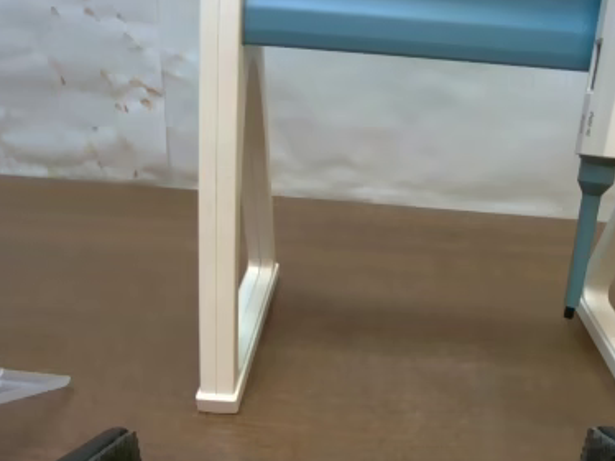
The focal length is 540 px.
up-down alignment to the stand @ (413, 10), tool frame: 6.0 cm up.
TCP centering move for the pipette @ (610, 117): 11.9 cm to the right and 1.5 cm up.
L/R of the stand @ (413, 10) w.r.t. gripper: Right.
the stand @ (413, 10) camera distance: 27.4 cm.
